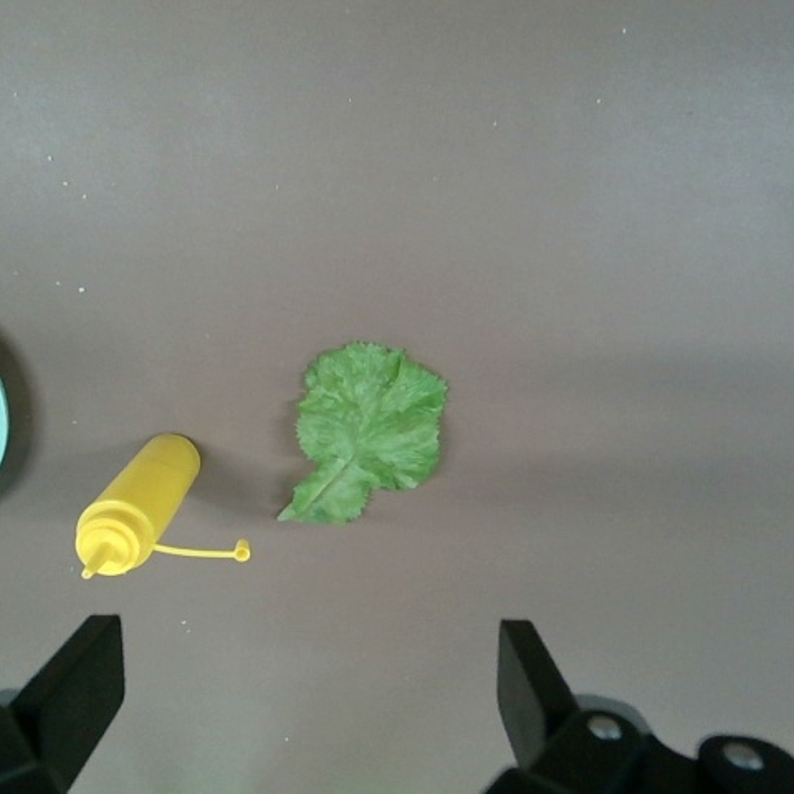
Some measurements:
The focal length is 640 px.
Q1. Given the lettuce leaf and the yellow bottle, return the one farther from the camera.
A1. the lettuce leaf

Q2. What's the lettuce leaf's width?
A2. ~11 cm

